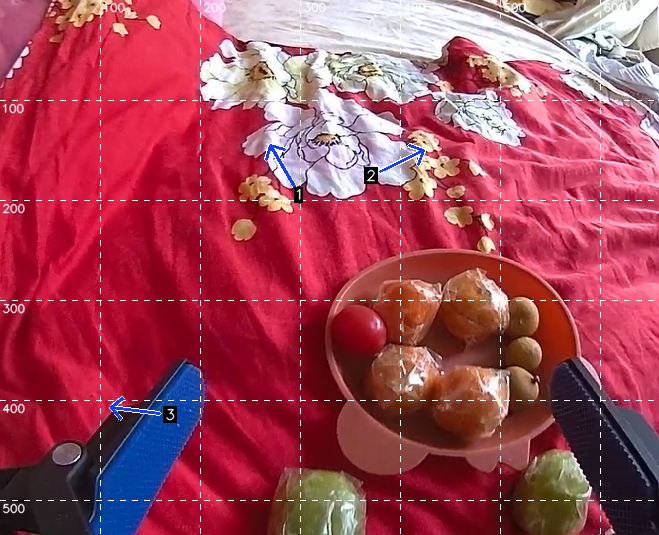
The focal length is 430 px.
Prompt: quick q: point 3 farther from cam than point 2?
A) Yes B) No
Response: B

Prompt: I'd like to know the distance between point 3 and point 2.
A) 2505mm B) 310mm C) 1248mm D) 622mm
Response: B

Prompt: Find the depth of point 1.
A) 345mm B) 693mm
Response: A

